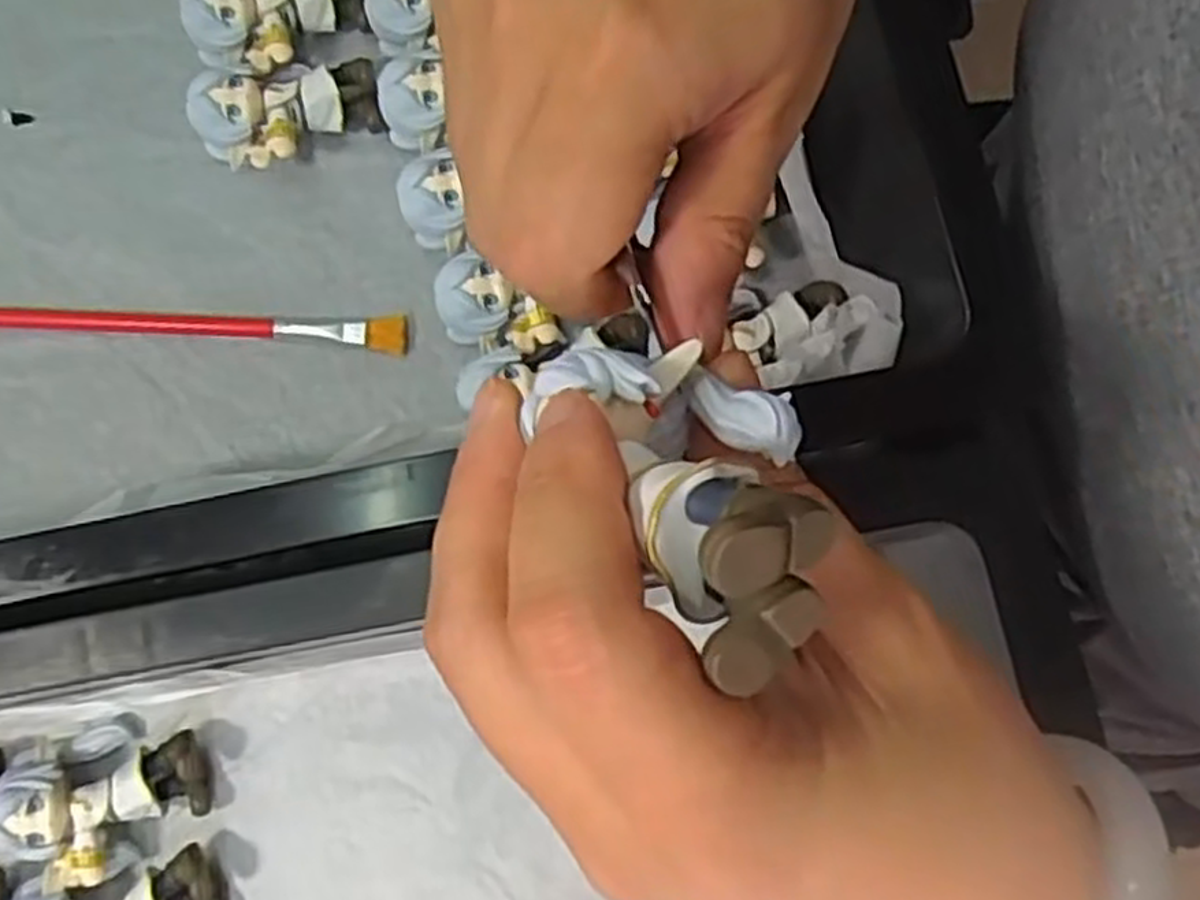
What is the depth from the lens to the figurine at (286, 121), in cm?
34.8
